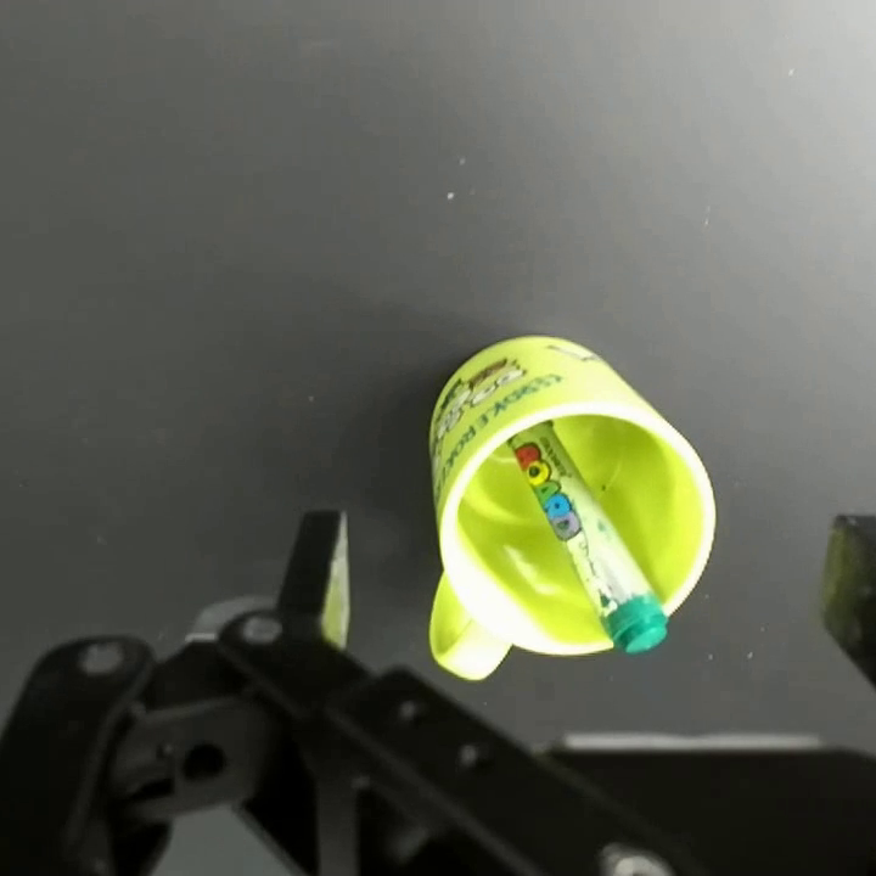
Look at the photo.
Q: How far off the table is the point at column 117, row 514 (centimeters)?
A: 0.0 centimetres
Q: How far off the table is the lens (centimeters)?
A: 34.6 centimetres
